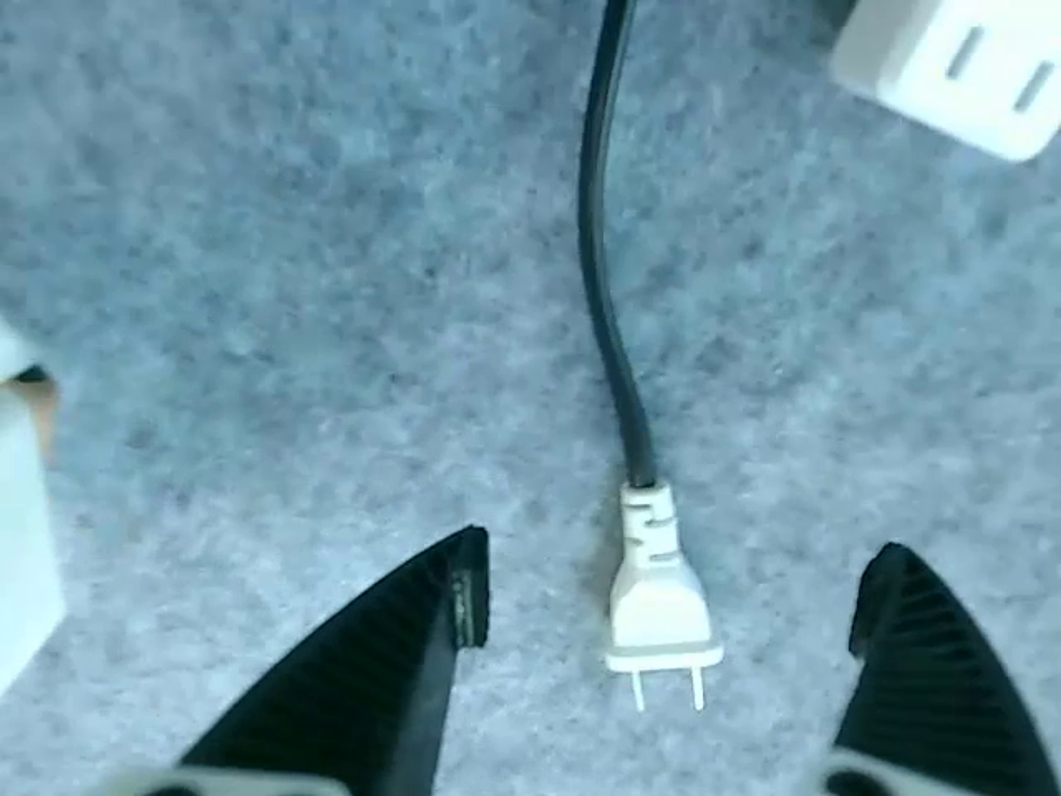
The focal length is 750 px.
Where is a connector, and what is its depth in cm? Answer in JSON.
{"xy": [660, 621], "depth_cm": 15.1}
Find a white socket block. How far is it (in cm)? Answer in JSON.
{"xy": [970, 67], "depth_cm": 9.9}
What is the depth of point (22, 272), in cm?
12.3
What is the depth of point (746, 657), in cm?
16.6
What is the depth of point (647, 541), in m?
0.144
